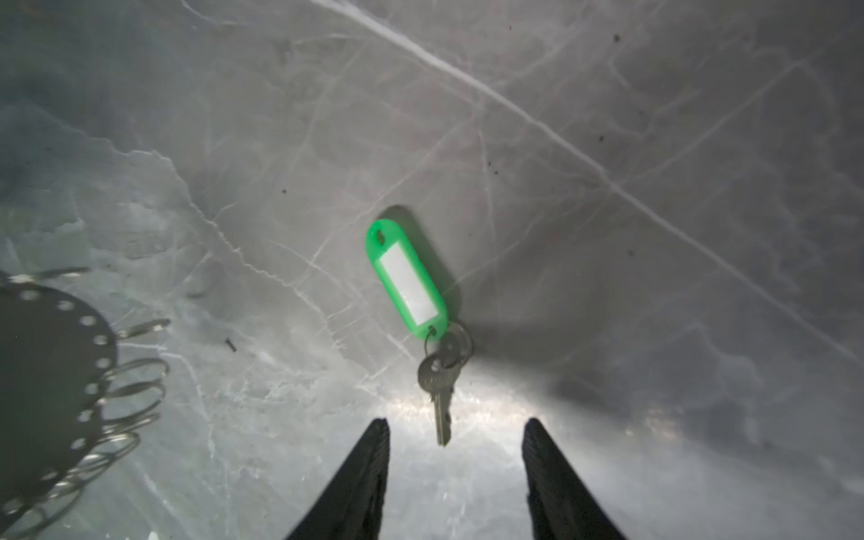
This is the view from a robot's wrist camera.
Question: What's the depth to the key @ (x=439, y=370)? No need to be exact. Write numbers in words.
Answer: twelve centimetres

